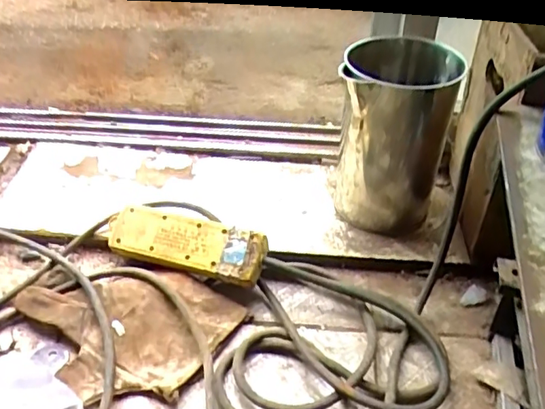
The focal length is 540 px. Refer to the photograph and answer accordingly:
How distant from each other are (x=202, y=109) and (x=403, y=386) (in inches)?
22.44

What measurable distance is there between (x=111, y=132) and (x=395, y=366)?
574 millimetres

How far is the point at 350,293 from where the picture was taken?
0.606 meters

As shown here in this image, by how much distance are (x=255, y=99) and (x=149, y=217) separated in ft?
1.285

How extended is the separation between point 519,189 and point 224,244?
316 mm

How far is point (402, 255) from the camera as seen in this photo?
653 millimetres

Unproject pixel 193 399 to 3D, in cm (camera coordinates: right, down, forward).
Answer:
(-7.6, 18.7, 51.5)

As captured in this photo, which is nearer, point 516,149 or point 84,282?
point 516,149

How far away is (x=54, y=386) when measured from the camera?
464 mm

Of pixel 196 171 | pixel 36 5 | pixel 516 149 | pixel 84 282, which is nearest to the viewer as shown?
pixel 516 149

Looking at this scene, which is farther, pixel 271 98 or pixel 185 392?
pixel 271 98

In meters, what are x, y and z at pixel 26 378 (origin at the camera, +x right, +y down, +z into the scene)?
(-0.206, 0.145, 0.448)

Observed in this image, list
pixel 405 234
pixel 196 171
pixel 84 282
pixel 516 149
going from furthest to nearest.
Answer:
pixel 196 171 → pixel 405 234 → pixel 84 282 → pixel 516 149

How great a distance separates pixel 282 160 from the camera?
31.66 inches

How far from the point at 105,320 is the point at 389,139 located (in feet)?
1.235

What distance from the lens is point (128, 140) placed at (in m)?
0.849

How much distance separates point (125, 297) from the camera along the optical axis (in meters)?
0.577

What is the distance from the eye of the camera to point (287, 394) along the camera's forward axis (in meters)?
0.521

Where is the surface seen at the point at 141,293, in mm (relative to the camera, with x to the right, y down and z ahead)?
(-142, 97, 581)

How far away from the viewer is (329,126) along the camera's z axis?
2.815ft

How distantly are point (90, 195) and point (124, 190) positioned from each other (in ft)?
0.183

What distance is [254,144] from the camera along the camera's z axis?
0.821 meters

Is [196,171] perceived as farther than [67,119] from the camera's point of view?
No
